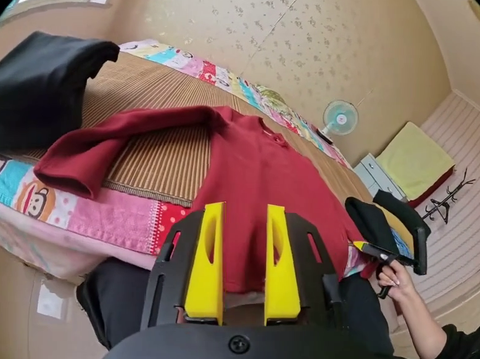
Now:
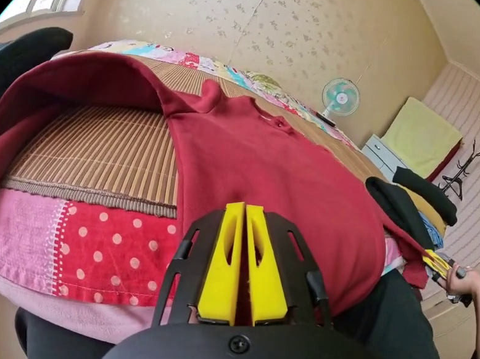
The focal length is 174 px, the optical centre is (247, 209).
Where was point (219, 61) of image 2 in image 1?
[233, 72]
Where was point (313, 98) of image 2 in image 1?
[315, 116]
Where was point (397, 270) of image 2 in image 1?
[360, 272]
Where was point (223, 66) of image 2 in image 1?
[236, 79]
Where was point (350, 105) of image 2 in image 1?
[348, 126]
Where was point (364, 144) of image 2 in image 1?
[358, 162]
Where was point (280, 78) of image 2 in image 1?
[286, 94]
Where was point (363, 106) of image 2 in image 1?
[362, 126]
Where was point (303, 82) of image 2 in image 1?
[307, 100]
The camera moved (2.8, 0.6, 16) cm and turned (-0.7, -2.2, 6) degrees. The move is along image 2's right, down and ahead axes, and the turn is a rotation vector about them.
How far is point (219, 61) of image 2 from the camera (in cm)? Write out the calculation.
Same point in image 1: (233, 72)
Lens distortion: too large to triangulate
Depth by eye ≈ 127.1 cm
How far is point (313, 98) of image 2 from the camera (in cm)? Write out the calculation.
Same point in image 1: (315, 116)
Lens distortion: too large to triangulate
Depth by eye ≈ 169.3 cm
